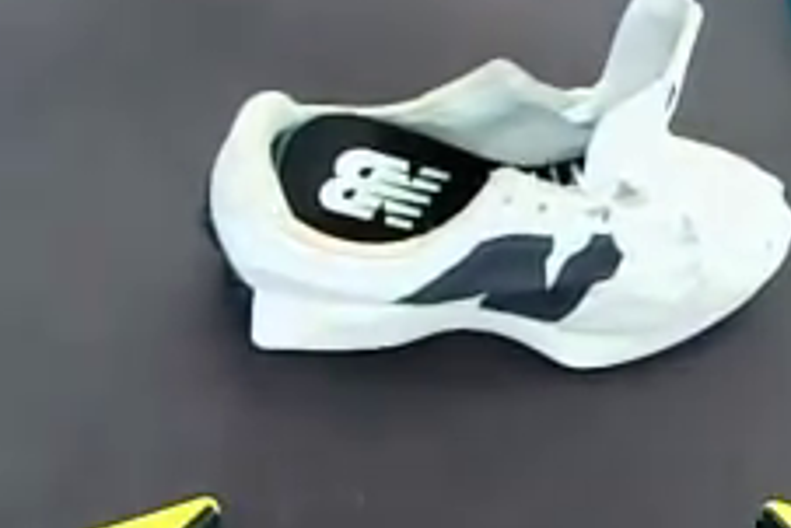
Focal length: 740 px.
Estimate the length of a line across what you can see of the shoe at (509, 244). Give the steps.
Actual span ≈ 13.4 cm
Edge pixels: (461, 77), (540, 353)
Apparent span = √((540 - 461)² + (353 - 77)²) = 287 px
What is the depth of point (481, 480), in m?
0.33
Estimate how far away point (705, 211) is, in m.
0.33
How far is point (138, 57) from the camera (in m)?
0.42
